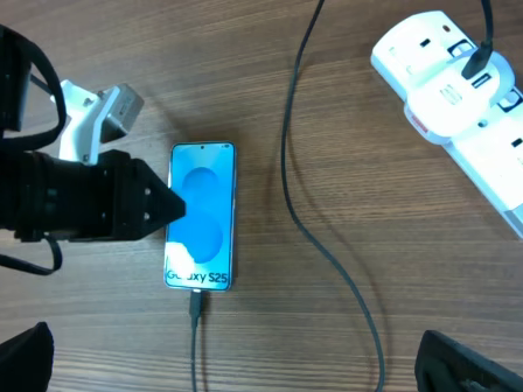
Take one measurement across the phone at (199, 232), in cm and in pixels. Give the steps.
True size: about 14.5 cm
Edges: (197, 288), (203, 142)
Size in pixels = sqrt((203 - 197)^2 + (288 - 142)^2) = 146 px
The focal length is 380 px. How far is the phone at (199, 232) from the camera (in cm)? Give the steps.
Distance = focal length * true size / size in pixels = 380 * 14.5 / 146 = 37.7 cm
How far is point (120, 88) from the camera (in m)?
0.312
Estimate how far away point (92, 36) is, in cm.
44.4
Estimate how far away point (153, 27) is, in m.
0.421
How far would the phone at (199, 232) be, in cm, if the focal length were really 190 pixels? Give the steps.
Distance = focal length * true size / size in pixels = 190 * 14.5 / 146 = 18.9 cm
